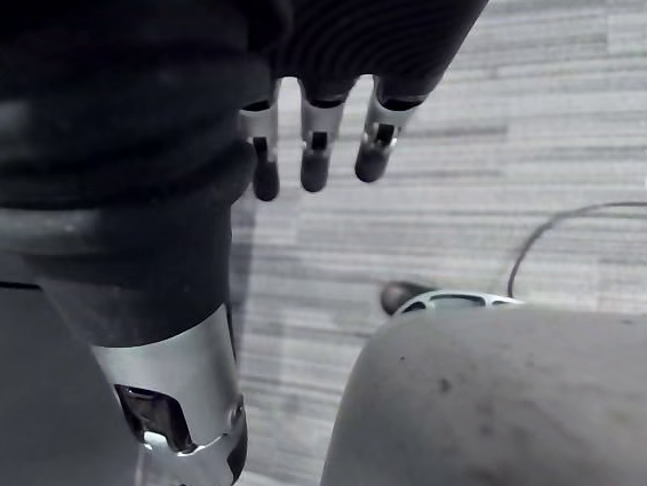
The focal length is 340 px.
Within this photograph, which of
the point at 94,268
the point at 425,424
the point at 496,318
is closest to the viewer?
the point at 94,268

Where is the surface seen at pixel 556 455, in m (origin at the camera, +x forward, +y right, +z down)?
(0.074, 0.049, 0.045)

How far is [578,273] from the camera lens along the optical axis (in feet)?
1.770

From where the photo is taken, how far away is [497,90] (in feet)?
1.955

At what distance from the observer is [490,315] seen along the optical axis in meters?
0.132

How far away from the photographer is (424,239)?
600 mm

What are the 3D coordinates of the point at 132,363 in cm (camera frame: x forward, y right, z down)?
(6.7, -3.8, 2.4)

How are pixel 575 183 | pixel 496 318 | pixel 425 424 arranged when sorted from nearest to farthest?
pixel 425 424
pixel 496 318
pixel 575 183

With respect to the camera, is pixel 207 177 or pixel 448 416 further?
pixel 448 416

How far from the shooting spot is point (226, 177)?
2.45 inches

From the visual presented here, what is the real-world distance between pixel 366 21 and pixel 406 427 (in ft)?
0.315

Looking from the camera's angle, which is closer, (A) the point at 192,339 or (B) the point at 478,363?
(A) the point at 192,339

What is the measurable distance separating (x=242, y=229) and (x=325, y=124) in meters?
0.555

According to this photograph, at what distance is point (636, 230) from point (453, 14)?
24.39 inches

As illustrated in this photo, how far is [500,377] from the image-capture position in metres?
0.098

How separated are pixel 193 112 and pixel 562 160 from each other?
65.2 centimetres

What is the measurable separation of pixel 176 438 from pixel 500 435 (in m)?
0.077

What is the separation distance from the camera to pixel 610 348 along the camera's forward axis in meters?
0.109

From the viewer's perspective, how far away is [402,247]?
608mm

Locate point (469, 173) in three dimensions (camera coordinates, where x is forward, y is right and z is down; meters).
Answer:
(0.594, 0.243, -0.116)

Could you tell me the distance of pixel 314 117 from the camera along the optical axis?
16.2 cm

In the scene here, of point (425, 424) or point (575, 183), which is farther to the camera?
point (575, 183)

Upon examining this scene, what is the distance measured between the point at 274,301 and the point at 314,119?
1.744 ft
